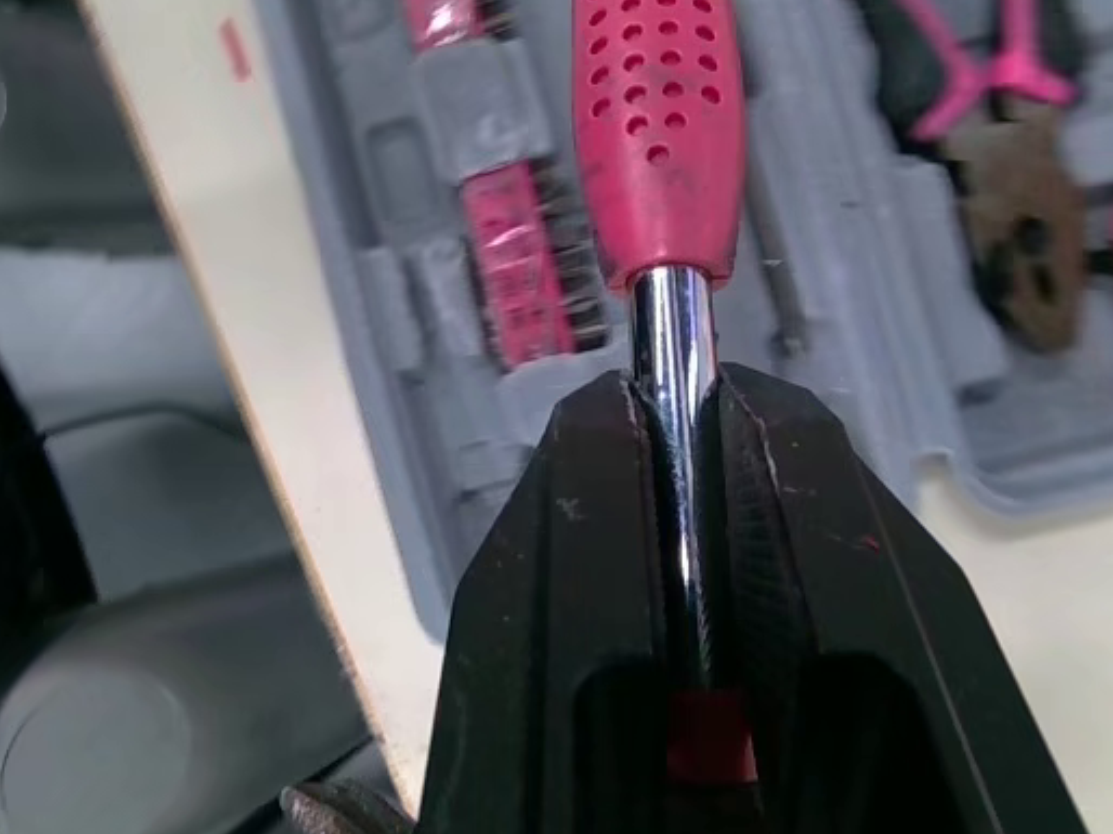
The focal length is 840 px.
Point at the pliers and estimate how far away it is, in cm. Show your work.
Position in the image: (979, 118)
Opposite edges: (878, 89), (1082, 38)
Size in pixels = sqrt((1082 - 878)^2 + (89 - 38)^2) = 210 px
Actual size: about 4.7 cm
Distance from the camera = focal length * actual size / size in pixels = 840 * 4.7 / 210 = 18.8 cm
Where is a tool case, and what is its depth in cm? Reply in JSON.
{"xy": [849, 302], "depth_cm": 19.0}
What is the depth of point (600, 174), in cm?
10.1
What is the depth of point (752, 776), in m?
0.073
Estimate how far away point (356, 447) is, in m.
0.217
